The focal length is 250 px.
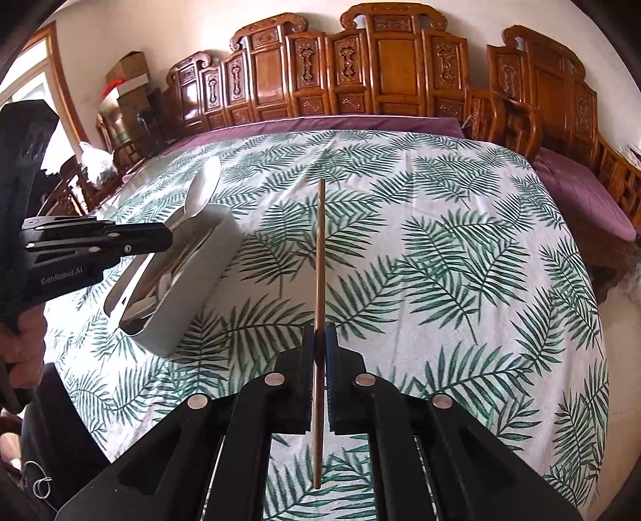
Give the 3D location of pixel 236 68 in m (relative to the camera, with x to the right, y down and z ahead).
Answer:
(-0.506, -1.239, 1.074)

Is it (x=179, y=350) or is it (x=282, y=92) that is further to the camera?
(x=282, y=92)

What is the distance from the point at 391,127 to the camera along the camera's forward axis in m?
0.852

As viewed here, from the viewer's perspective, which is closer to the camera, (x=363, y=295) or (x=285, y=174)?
(x=363, y=295)

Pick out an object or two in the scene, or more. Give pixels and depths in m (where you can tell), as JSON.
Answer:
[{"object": "table", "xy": [441, 249], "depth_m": 0.270}, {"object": "wooden chopstick", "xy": [321, 249]}, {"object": "spoon", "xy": [204, 188], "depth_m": 0.167}, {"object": "tray", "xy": [188, 297], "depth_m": 0.248}]

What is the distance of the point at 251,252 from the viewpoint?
0.317 meters

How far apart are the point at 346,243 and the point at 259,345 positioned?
0.157 m

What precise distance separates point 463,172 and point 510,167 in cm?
15.3

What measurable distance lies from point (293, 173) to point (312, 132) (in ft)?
0.809

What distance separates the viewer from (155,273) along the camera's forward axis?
1.012 feet

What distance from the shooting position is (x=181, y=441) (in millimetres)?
48

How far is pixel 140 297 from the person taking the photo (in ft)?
0.934

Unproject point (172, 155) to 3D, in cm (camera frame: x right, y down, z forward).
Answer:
(-59.6, -46.8, 79.4)

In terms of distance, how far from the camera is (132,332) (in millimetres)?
238

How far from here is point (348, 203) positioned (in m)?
0.352

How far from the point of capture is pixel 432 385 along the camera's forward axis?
0.581ft

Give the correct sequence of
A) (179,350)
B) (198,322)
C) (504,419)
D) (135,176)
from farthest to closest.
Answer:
(135,176)
(198,322)
(179,350)
(504,419)

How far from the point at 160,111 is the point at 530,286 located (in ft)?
7.562
